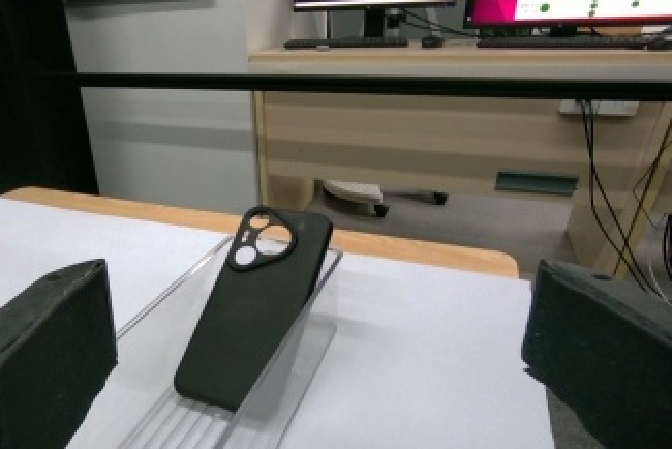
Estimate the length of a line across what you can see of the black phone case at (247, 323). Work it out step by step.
Physical size ≈ 15.9 cm
Endpoints: (213, 403), (296, 212)
Size in the image = √((296 − 213)² + (403 − 212)²) = 208 px
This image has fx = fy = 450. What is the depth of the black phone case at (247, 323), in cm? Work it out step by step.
Distance = focal length × physical size / size in the image = 450 × 15.9 / 208 = 34.4 cm
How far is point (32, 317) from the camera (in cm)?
7.0
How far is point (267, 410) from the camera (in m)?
0.243
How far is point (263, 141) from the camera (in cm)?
164.5
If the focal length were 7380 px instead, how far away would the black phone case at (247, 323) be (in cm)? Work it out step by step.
Distance = focal length × physical size / size in the image = 7380 × 15.9 / 208 = 564.1 cm
